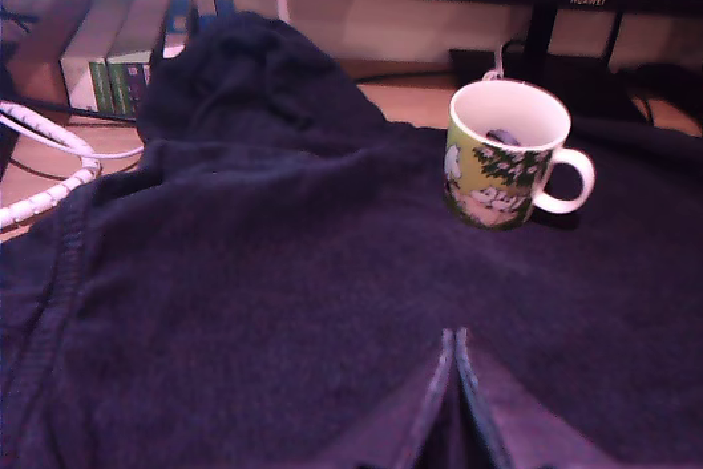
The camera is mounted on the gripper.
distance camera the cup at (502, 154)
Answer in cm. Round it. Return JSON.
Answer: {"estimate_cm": 38}
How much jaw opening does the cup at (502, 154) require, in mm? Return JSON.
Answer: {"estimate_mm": 112}
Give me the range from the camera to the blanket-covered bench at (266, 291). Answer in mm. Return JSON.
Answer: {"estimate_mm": 349}
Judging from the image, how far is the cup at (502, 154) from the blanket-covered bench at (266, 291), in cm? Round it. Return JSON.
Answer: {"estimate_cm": 17}
